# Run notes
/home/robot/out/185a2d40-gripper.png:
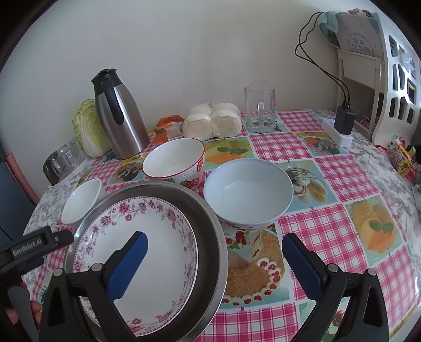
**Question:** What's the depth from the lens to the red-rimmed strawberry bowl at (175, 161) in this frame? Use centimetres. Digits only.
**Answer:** 31.2

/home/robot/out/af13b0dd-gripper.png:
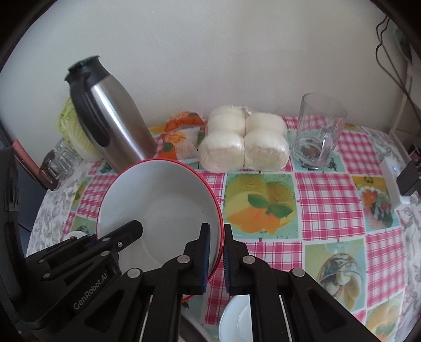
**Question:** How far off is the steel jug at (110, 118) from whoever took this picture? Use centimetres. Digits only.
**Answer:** 23.0

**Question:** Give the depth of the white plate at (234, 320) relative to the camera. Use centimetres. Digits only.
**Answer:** 12.6

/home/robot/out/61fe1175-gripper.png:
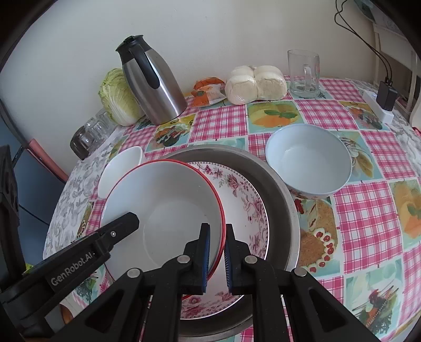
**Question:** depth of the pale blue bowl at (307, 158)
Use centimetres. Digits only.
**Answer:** 19.5

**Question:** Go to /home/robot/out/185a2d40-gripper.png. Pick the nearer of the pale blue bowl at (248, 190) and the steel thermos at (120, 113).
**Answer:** pale blue bowl

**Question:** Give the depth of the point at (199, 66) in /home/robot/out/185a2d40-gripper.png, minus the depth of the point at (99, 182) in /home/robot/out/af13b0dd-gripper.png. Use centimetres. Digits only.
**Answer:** 8.9

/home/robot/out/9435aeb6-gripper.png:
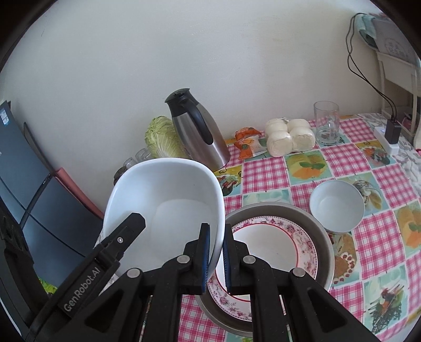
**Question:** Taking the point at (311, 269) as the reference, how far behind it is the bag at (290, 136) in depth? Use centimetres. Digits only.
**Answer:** 20.7

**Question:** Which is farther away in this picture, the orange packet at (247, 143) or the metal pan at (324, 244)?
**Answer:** orange packet

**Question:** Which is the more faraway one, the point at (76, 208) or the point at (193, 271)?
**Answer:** point at (76, 208)

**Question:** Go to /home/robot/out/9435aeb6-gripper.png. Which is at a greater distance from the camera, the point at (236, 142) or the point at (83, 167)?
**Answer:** point at (83, 167)

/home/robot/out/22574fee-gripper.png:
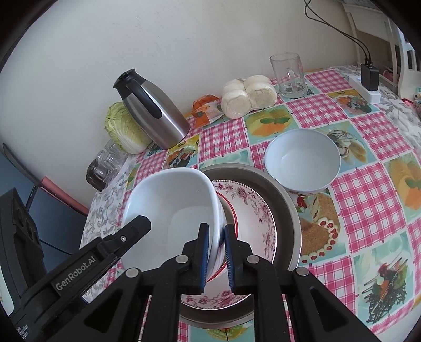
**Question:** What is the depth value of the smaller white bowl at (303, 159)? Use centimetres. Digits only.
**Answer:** 22.6

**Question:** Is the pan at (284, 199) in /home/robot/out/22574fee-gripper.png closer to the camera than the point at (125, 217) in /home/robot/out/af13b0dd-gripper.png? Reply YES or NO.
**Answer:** NO

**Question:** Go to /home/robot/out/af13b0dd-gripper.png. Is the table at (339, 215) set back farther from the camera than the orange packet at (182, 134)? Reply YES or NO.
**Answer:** NO

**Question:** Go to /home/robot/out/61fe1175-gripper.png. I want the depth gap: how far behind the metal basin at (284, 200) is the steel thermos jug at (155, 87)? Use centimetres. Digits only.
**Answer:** 15.5

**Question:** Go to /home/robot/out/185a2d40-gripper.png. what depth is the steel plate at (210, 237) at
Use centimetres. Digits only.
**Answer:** 15.6

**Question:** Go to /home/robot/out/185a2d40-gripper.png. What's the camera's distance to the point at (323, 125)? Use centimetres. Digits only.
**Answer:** 37.4

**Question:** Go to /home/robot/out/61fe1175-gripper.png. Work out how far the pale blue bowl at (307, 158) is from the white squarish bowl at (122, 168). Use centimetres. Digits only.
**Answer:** 34.2

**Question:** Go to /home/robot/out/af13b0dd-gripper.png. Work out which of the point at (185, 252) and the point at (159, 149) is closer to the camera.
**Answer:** point at (185, 252)

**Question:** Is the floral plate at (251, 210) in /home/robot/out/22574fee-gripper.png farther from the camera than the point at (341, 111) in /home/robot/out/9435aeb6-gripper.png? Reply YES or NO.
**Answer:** NO

